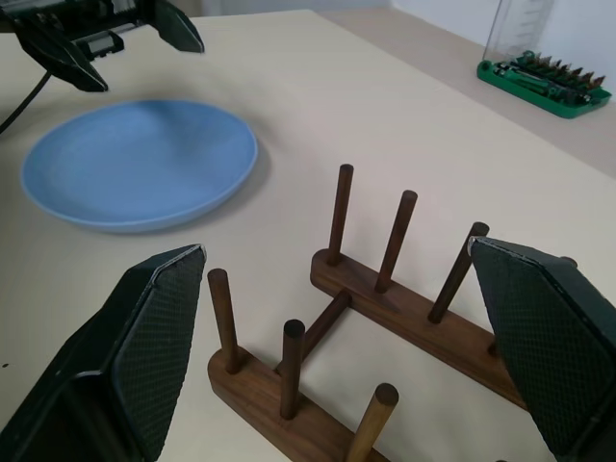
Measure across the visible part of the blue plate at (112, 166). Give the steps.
True span ≈ 18.0 cm
Opposite edges: (23, 166), (252, 166)
Span in the image = 252 - 23 = 229 px
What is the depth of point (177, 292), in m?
0.082
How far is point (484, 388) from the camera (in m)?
0.216
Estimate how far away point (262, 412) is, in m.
0.183
